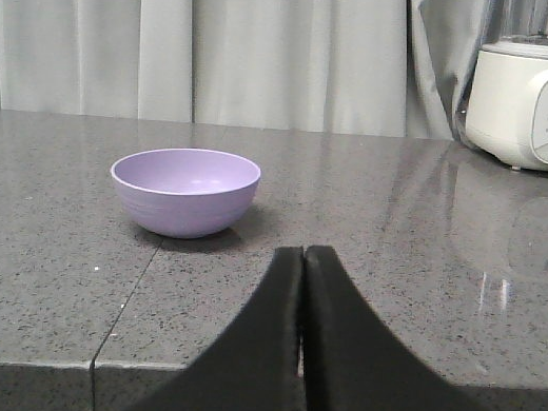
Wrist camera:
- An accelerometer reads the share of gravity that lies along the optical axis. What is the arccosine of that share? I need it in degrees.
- 69°
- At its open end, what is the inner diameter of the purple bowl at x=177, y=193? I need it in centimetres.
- 13 cm
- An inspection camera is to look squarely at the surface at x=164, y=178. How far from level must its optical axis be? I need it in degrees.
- 26°
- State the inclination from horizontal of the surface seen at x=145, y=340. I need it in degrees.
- 0°
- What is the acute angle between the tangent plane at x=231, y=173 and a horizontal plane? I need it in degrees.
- 72°
